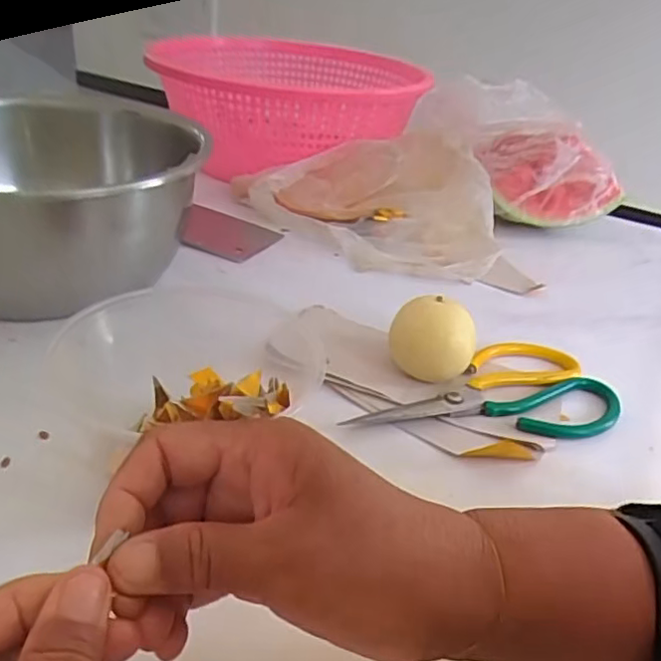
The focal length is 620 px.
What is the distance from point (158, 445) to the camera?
0.694ft

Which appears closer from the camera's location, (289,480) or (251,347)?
(289,480)

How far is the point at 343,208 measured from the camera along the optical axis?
63.7 centimetres

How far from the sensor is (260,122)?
2.080ft

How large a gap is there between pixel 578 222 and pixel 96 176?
496 mm

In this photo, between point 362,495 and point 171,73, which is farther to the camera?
point 171,73

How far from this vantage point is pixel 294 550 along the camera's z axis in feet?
0.612

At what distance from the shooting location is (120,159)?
56.7 centimetres

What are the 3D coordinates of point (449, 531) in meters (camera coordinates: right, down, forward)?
(0.040, 0.067, 0.206)

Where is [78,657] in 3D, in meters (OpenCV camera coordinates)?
(-0.068, 0.088, 0.166)

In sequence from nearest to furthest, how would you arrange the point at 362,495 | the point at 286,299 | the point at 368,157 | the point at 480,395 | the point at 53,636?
the point at 53,636 → the point at 362,495 → the point at 480,395 → the point at 286,299 → the point at 368,157

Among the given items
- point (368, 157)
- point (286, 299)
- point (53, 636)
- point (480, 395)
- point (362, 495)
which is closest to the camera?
point (53, 636)

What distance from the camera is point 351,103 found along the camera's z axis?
0.615 m

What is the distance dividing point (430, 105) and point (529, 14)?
170 mm

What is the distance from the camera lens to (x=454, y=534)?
20.6 centimetres

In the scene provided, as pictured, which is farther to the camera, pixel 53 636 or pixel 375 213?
pixel 375 213

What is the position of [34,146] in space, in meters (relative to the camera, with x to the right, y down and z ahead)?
(-0.271, -0.168, 0.568)

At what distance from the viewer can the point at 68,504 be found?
1.078 feet

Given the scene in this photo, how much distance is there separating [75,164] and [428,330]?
38.2cm

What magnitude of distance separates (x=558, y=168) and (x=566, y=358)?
9.24 inches

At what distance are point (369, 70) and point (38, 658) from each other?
0.716 meters

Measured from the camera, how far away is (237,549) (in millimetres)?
190

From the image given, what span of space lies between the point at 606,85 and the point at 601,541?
680mm
